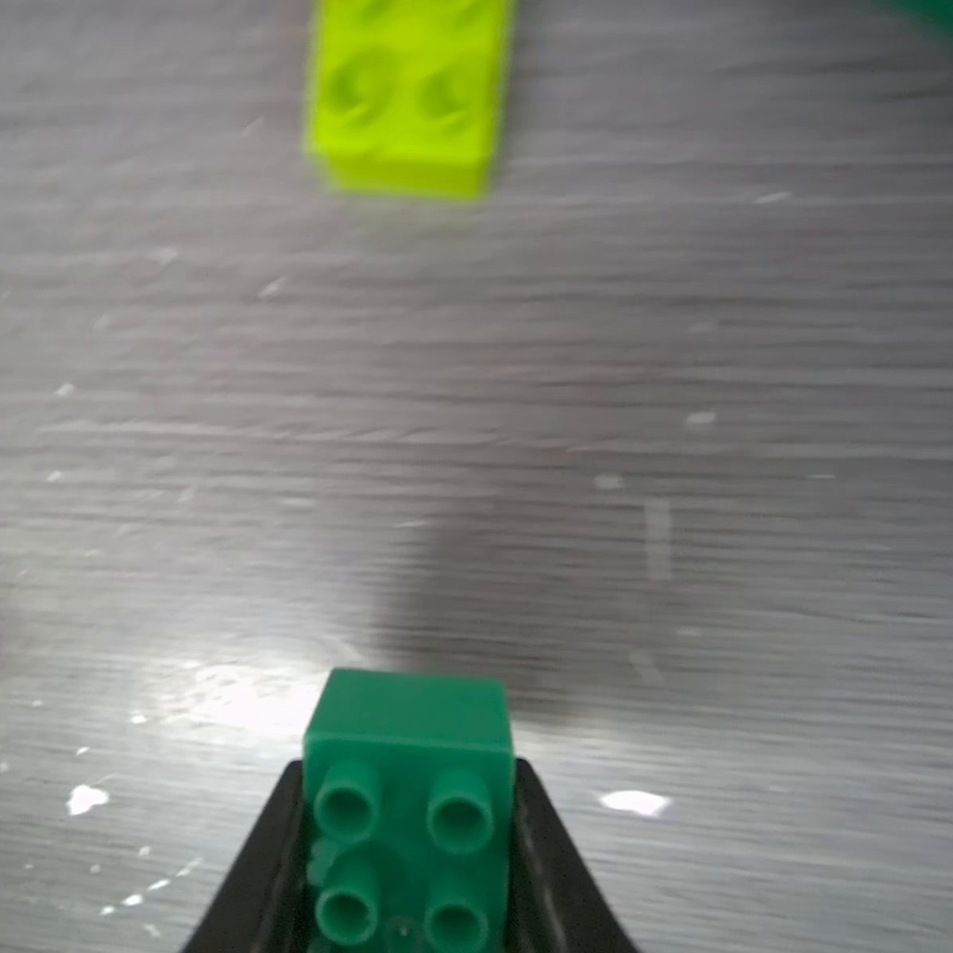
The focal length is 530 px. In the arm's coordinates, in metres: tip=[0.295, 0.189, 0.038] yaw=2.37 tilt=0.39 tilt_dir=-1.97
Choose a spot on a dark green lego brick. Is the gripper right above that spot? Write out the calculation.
Dark green lego brick: at (408, 718)
Where the gripper would land: (414, 785)
Offset right in the picture ≈ 0.000 m
Offset up in the picture ≈ 0.020 m
Picture right, in the arm's axes = (cos(yaw), sin(yaw)) = (cos(2.37), sin(2.37)) = (-0.717, 0.697)
Picture up, in the arm's axes = (-sin(yaw), cos(yaw)) = (-0.697, -0.717)
Move = offset right · picture right + offset up · picture up = 0.000 · (-0.717, 0.697) + 0.020 · (-0.697, -0.717) = (-0.014, -0.014) m
Target = tip + move = (0.295, 0.189) + (-0.014, -0.014) = (0.281, 0.175) m
Distance to move = √((-0.014)² + (-0.014)²) = 0.01980 m
Lined up (within 0.02 m)? 0.01980 < 0.02, so yes
